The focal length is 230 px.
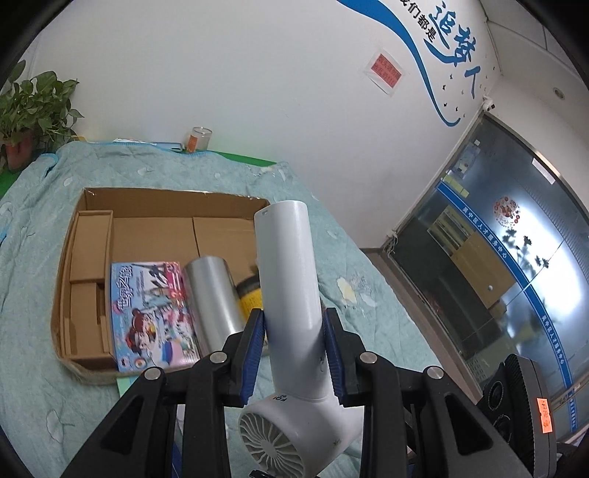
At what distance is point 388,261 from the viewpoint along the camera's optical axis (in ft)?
9.84

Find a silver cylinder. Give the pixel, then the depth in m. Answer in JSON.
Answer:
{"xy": [214, 298], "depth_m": 0.356}

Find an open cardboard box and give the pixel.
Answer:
(66, 257)

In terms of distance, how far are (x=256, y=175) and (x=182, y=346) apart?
84.0 centimetres

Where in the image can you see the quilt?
(33, 404)

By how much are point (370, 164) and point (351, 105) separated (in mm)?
606

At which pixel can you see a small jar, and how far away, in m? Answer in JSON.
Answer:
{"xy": [198, 139], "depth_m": 0.858}

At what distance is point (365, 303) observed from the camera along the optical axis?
2.239ft

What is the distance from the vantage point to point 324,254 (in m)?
0.77

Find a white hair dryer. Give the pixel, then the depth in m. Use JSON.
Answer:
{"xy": [291, 294], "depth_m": 0.112}

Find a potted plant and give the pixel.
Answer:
[29,110]

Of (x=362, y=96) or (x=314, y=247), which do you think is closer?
(x=314, y=247)

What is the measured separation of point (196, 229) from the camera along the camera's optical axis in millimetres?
548

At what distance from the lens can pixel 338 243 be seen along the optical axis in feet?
2.87

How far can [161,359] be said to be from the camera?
0.948ft

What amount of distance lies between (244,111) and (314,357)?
116.6cm

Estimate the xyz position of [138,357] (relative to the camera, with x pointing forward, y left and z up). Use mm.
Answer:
(267, 246, -163)

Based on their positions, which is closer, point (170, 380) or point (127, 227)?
point (170, 380)

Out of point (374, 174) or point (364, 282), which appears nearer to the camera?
point (364, 282)

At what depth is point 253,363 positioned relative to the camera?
0.09 m

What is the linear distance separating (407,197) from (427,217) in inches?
19.10

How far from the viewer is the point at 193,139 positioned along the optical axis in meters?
0.86

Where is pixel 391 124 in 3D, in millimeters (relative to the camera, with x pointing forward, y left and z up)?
(1412, -743, 992)
